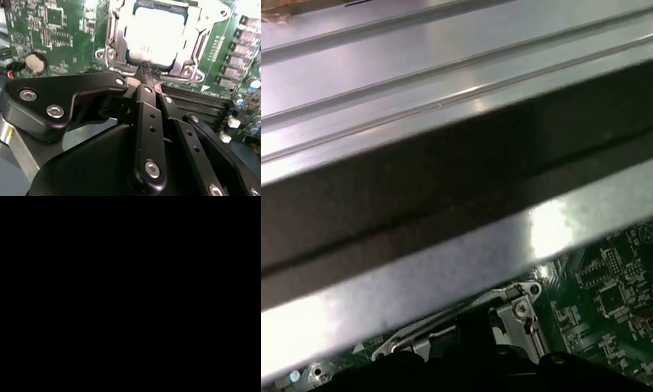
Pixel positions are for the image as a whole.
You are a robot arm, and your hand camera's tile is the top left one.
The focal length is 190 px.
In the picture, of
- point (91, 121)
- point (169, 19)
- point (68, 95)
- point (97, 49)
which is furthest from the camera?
point (97, 49)

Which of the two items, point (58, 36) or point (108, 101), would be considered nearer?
point (108, 101)

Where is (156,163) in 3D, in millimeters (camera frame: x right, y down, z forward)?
(9, 23, 66)

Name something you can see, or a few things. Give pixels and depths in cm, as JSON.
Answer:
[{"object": "green board", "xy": [51, 24], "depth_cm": 17.1}, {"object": "cpu cover", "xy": [116, 33], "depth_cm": 15.9}]

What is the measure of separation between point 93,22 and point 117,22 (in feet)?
0.080

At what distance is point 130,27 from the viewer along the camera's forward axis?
0.153 metres

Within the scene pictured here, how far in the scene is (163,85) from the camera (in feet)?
0.597

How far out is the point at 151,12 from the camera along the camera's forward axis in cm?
14.3

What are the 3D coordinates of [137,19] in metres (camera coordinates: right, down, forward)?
(0.006, -0.062, 0.148)

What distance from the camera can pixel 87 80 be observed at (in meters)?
0.098

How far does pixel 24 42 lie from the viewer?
0.187 metres

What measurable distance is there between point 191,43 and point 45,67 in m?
0.144

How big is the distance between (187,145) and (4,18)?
218 mm

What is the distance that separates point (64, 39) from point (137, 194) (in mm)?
158

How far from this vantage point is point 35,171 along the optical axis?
0.064m

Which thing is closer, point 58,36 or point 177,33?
point 177,33

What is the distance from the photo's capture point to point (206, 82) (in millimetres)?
173

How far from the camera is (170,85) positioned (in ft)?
0.592
